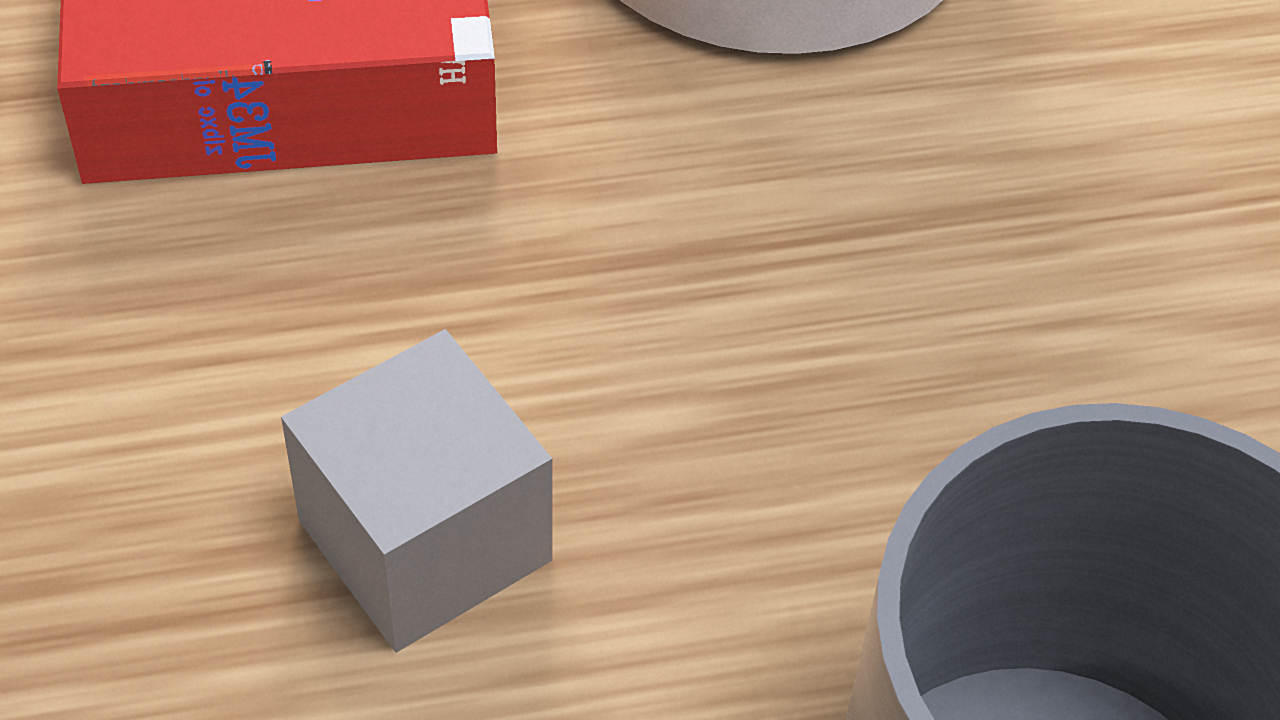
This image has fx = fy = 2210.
Given the cube located at (x=421, y=488) and the spot at pixel (x=1089, y=356), return the one farther from the camera.
a. the spot at pixel (x=1089, y=356)
b. the cube located at (x=421, y=488)
Answer:
a. the spot at pixel (x=1089, y=356)
Given the spot at pixel (x=170, y=2) and the spot at pixel (x=1124, y=644), return the one farther from the camera.
a. the spot at pixel (x=1124, y=644)
b. the spot at pixel (x=170, y=2)
Answer:
b. the spot at pixel (x=170, y=2)
Taking 600 millimeters as the threshold, is the spot at pixel (x=1110, y=715) beyond it from the camera?
a. Yes
b. No
Answer:
b. No
What distance is there between the spot at pixel (x=1110, y=715) and the cube located at (x=421, y=488)?
a. 232 millimeters
b. 64 millimeters
c. 440 millimeters
d. 122 millimeters
Answer:
d. 122 millimeters
For this image, determine the depth of the spot at pixel (x=501, y=422).
a. 225 millimeters
b. 370 millimeters
Answer:
b. 370 millimeters
